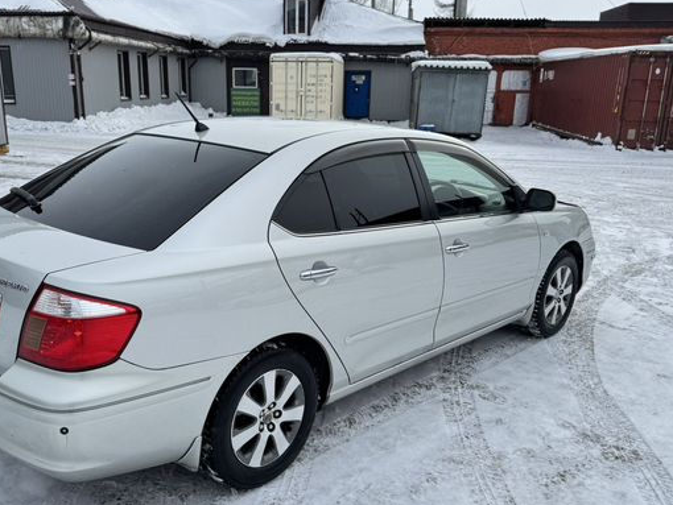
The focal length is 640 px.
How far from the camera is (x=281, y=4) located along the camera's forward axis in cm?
3104

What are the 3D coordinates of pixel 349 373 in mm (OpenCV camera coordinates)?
(61, 606, 3200)

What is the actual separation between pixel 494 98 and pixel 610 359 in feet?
76.0

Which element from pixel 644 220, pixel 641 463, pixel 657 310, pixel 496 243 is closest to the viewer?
pixel 641 463

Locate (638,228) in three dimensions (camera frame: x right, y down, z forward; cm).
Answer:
(409, -32, 907)

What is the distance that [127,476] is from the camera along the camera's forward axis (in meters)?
2.93

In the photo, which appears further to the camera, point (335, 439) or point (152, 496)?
point (335, 439)

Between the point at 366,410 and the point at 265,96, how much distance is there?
26911mm

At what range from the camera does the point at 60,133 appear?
19115 mm

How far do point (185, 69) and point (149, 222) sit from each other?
2870cm

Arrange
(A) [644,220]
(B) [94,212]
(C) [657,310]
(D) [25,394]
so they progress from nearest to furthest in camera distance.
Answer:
(D) [25,394] → (B) [94,212] → (C) [657,310] → (A) [644,220]

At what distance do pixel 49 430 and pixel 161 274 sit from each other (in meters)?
0.67

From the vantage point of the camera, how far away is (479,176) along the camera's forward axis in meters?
4.23

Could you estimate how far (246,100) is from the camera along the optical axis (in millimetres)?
28792

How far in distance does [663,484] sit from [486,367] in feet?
4.55

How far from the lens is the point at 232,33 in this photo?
95.6 ft

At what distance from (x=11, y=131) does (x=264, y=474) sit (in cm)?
1960

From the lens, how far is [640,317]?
5.47 meters

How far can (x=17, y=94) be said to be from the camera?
20159 millimetres

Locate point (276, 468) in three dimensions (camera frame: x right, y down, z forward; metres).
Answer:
(-0.28, 1.00, 2.92)

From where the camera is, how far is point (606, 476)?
3.15 metres

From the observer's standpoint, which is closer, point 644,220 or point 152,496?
point 152,496

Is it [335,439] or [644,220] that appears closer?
[335,439]
